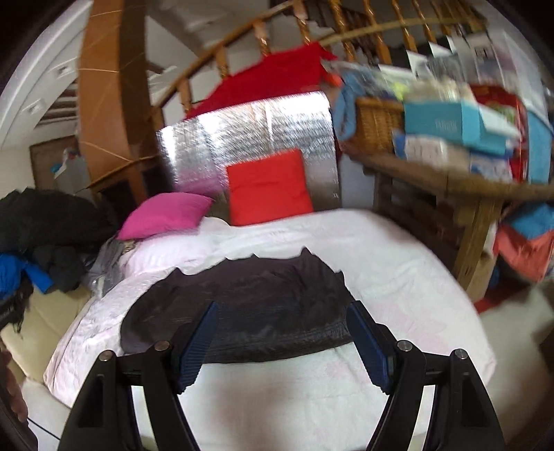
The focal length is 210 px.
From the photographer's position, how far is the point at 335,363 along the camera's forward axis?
0.34 m

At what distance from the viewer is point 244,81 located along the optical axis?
90.8 cm

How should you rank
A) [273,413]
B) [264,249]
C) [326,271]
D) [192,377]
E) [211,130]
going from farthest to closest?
[211,130]
[264,249]
[326,271]
[273,413]
[192,377]

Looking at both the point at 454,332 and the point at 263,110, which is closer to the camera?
the point at 454,332

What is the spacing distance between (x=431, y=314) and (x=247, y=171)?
3.334 ft

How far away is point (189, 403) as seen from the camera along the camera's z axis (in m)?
0.29

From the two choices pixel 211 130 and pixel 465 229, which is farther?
pixel 211 130

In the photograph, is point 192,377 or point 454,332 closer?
point 192,377

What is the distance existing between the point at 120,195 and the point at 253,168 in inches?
32.52

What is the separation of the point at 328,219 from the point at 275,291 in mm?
523

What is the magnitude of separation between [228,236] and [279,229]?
22.1cm

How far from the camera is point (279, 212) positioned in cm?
101.0

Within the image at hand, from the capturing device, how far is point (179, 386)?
61 mm

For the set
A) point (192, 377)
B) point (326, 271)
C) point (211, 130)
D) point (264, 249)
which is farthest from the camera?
point (211, 130)

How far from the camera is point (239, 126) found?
1.06 meters

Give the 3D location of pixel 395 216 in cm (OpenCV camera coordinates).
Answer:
(66.1, -16.2, 111.0)

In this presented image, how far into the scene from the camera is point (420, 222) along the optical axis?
90.3 cm

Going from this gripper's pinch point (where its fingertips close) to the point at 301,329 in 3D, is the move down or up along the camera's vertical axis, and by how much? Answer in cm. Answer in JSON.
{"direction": "down", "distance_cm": 11.6}

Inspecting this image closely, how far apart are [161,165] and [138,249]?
64.0 cm

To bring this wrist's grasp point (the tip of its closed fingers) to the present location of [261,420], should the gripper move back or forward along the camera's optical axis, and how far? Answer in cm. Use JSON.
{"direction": "forward", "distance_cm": 12.8}

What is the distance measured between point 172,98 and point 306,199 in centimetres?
109.3

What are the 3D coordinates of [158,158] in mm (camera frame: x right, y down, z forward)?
(-801, -558, 1144)

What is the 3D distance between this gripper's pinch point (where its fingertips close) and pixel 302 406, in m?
0.27

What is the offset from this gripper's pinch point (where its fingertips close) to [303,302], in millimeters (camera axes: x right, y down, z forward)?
(41, 77, 280)

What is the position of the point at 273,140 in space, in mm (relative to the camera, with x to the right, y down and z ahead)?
(-48, -584, 1104)

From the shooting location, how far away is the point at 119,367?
0.192 feet

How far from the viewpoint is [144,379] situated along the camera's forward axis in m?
0.05
